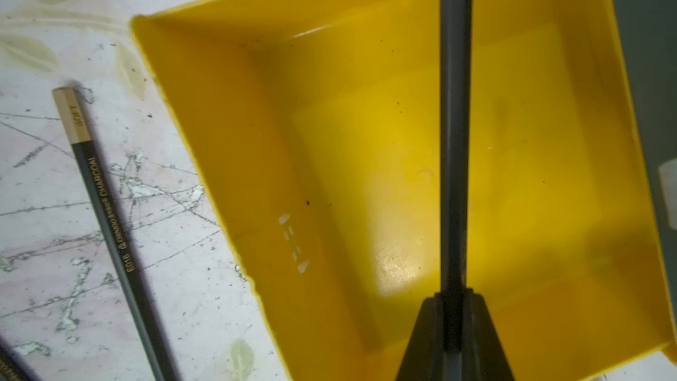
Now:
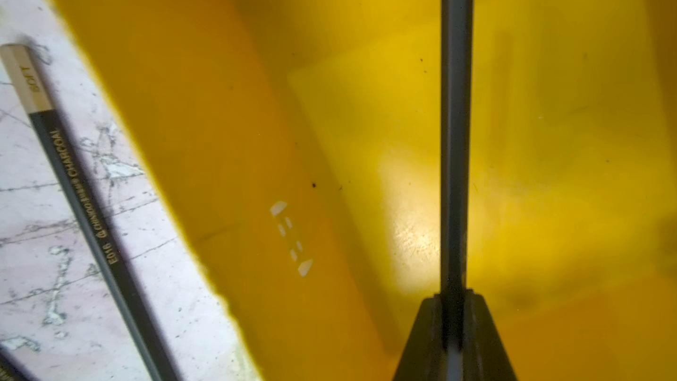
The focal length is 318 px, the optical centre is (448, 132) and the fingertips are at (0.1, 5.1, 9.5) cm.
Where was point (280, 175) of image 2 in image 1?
[285, 192]
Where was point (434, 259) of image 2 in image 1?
[408, 264]
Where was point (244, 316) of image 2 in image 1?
[265, 297]
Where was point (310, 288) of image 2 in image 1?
[307, 284]
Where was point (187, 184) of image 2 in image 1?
[228, 196]
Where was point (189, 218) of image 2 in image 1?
[229, 218]
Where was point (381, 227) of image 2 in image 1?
[364, 237]
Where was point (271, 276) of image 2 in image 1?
[281, 270]
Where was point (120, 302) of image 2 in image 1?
[133, 306]
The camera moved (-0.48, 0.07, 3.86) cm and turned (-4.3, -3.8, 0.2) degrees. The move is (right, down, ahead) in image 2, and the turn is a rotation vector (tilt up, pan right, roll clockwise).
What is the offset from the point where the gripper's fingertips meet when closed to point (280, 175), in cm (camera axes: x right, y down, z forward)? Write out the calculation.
Match in image 1: (285, 192)
Lens distortion: small
With the camera's turn undone = (285, 192) rotated by (4.3, 3.8, -0.2) degrees = (313, 167)
Disparity in x = 313 - 280 = 33 px
Pixels from centre = 313 - 448 = -135 px
Depth = (focal length * move right - pixels from centre * move ahead) / disparity = (318 * (-0.48) - (-135) * 3.86) / 33 = (-152.64 - (-521.1)) / 33 = 368.46 / 33 = 11.2 cm
Right of the camera = (x - centre x) * depth / focal length = (280 - 448) * 11.2 / 318 = -5.9 cm
Down from the camera = (y - centre y) * depth / focal length = (175 - 132) * 11.2 / 318 = 1.5 cm
Offset = (right, down, depth) - fingertips = (-5.9, 1.5, 11.2) - (0.1, 5.1, 9.5) = (-6.0, -3.6, 1.7) cm
Between the fingers? no
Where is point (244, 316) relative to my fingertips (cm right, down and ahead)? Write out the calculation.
Match in image 1: (265, 297)
Lens distortion: small
With the camera's turn undone = (265, 297) rotated by (4.3, 3.8, -0.2) degrees = (298, 263)
Disparity in x = 298 - 244 = 54 px
Pixels from centre = 298 - 448 = -150 px
Depth = (focal length * move right - pixels from centre * move ahead) / disparity = (318 * (-0.48) - (-150) * 3.86) / 54 = (-152.64 - (-579)) / 54 = 426.36 / 54 = 7.9 cm
Right of the camera ~ -5.1 cm
Down from the camera ~ 4.3 cm
Offset = (right, down, depth) - fingertips = (-5.1, 4.3, 7.9) - (0.1, 5.1, 9.5) = (-5.2, -0.8, -1.6) cm
Between the fingers? no
